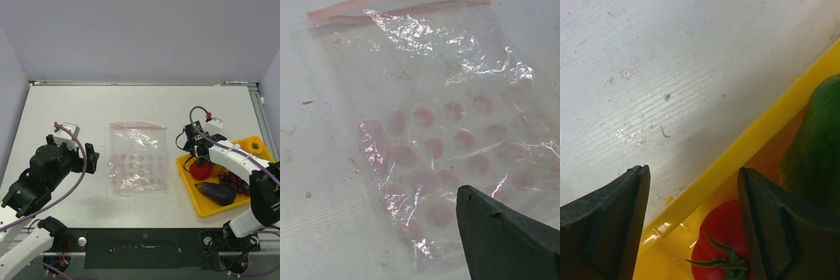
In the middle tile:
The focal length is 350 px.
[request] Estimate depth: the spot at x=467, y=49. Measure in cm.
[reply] About 47.8 centimeters from the camera.
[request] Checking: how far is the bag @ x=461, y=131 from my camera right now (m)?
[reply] Looks like 0.434 meters.
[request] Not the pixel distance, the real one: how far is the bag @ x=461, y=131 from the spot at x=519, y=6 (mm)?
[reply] They're about 220 millimeters apart.
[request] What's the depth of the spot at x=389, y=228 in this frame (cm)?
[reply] The camera is 37.3 centimeters from the spot at x=389, y=228.
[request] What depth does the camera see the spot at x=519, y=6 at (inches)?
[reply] Maybe 20.7 inches.
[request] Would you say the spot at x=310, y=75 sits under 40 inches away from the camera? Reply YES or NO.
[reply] YES
